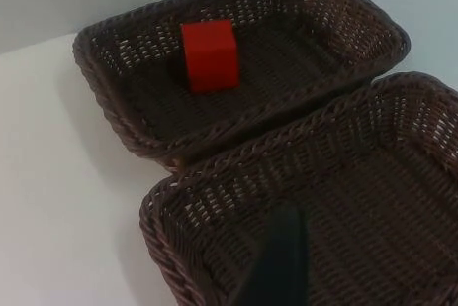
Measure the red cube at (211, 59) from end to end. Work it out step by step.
Actual span ≈ 6.8 cm
Endpoints: (206, 21), (216, 90)
Apparent span = √((216 − 206)² + (90 − 21)²) = 70 px
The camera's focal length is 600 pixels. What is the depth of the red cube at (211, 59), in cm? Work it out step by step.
Depth = focal length × actual span / apparent span = 600 × 6.8 / 70 = 58.3 cm
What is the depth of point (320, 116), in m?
0.522
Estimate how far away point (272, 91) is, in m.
0.606
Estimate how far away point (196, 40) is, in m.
0.583
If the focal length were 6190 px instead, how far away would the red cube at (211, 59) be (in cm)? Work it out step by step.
Depth = focal length × actual span / apparent span = 6190 × 6.8 / 70 = 601.3 cm
